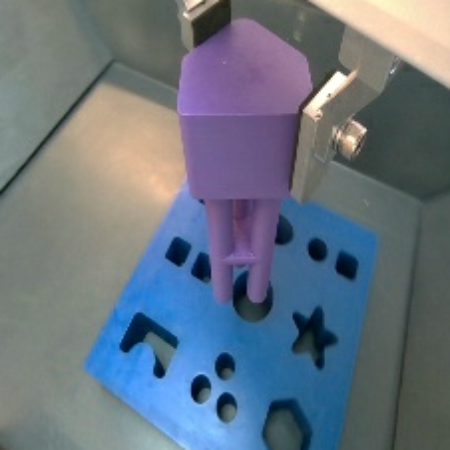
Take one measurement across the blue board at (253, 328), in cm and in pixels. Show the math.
True size ≈ 23.7 cm
Edges: (118, 302), (356, 348)
Size in pixels = sqrt((356 - 118)^2 + (348 - 302)^2) = 242 px
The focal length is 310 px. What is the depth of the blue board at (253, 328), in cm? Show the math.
Distance from the camera = focal length * true size / size in pixels = 310 * 23.7 / 242 = 30.4 cm
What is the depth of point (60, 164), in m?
0.45
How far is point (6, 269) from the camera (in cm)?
38.1
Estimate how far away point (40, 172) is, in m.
0.45
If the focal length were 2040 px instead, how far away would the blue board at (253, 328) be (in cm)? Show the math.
Distance from the camera = focal length * true size / size in pixels = 2040 * 23.7 / 242 = 199.8 cm
